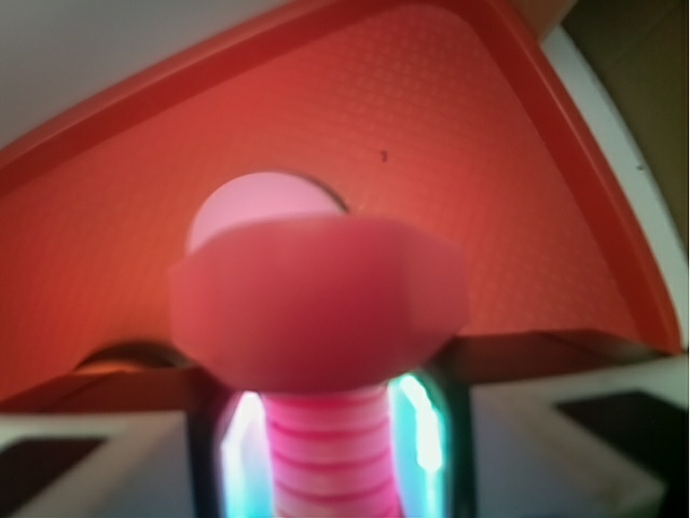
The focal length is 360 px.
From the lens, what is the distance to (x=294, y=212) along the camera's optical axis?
6.19 inches

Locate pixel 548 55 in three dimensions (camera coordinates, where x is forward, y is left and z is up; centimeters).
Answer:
(20.2, -13.4, 12.6)

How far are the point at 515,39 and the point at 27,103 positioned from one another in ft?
0.934

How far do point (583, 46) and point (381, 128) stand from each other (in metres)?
0.141

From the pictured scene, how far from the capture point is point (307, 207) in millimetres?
158

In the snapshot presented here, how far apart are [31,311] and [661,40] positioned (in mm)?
374

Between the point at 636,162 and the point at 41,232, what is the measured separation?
13.98 inches

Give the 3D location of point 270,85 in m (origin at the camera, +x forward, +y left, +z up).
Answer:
(0.200, 0.033, 0.102)

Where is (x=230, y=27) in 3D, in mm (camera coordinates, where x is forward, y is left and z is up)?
(194, 55, 134)

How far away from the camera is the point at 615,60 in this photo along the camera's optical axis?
18.8cm

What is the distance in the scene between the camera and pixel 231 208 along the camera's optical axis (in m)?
0.160

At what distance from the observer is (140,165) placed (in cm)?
19.7

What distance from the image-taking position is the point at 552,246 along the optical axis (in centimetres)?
19.3

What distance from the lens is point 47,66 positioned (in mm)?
186

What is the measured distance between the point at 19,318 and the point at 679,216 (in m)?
0.396

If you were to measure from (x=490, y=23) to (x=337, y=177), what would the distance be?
0.424ft

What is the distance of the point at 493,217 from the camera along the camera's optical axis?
195mm

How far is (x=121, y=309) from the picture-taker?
0.628 feet
